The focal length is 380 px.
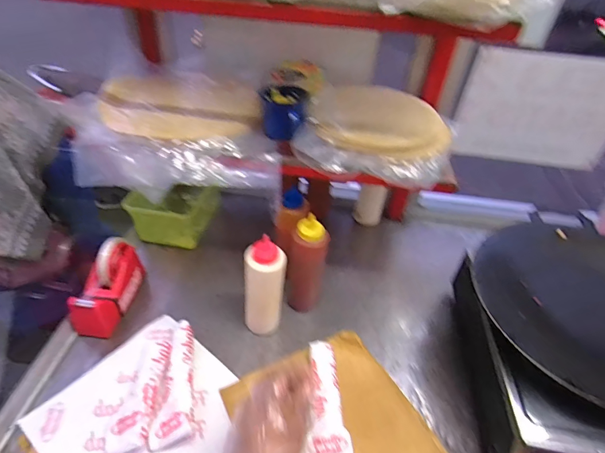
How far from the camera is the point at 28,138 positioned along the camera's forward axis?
0.834 meters

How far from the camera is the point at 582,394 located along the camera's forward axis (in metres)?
0.467

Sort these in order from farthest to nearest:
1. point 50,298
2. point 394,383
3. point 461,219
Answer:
point 461,219 > point 50,298 > point 394,383

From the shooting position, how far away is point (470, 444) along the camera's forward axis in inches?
22.19

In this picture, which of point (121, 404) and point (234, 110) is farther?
point (234, 110)

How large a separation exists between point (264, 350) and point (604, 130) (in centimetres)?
80.7

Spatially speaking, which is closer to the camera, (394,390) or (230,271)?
(394,390)

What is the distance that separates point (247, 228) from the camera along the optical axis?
0.873 meters

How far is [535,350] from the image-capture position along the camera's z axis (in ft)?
1.623

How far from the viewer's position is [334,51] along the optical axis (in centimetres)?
80.8

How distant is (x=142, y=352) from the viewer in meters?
0.617

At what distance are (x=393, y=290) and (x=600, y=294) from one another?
0.337 metres

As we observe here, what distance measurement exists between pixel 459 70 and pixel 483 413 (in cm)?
58.2

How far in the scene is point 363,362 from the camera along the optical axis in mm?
635

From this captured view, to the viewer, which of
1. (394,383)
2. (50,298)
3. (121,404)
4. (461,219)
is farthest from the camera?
(461,219)

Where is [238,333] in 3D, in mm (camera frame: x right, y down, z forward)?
(-114, 188, 658)

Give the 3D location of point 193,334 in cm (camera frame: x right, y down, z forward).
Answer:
(-18.9, 18.7, 64.2)

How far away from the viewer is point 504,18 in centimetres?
38.2

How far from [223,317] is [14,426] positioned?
0.334 metres

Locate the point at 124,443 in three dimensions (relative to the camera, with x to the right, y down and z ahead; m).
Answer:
(-0.242, 0.295, 0.504)

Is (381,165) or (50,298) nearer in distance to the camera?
(381,165)

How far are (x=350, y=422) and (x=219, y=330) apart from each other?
25.9 cm

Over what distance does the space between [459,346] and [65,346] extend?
2.240 feet
